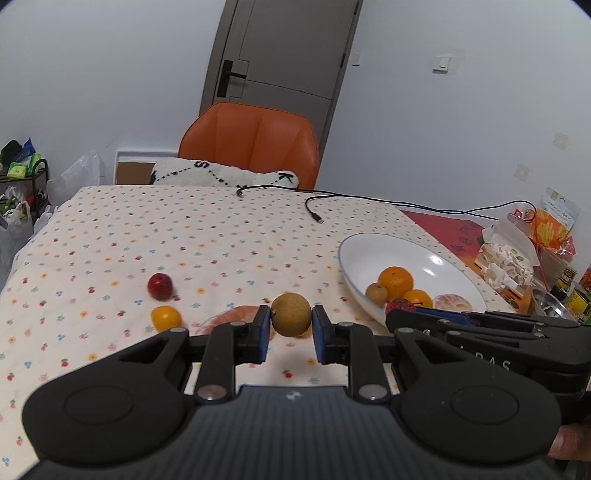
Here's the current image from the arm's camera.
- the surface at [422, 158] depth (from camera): 113.9 centimetres
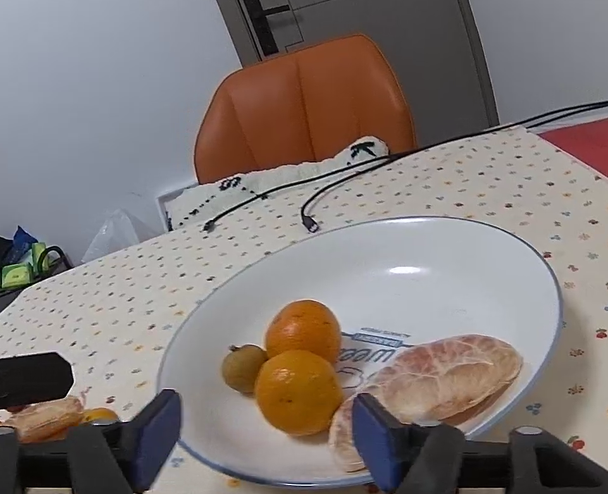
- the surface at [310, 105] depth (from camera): 96.7 centimetres
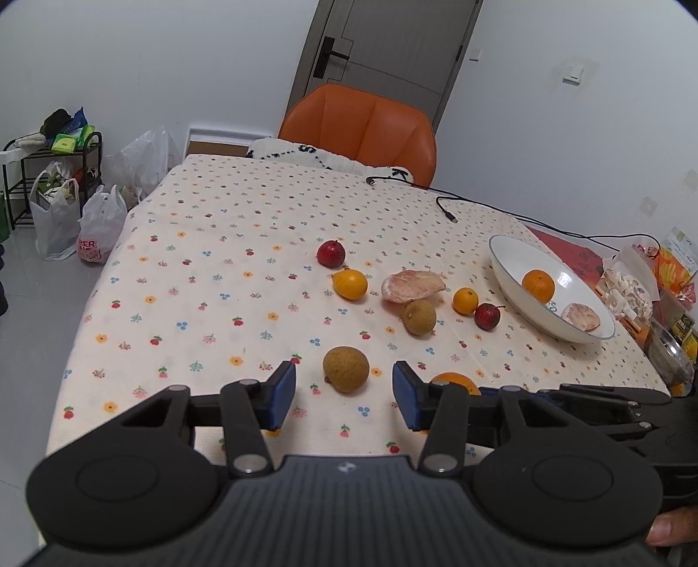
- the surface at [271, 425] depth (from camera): 10.4 centimetres
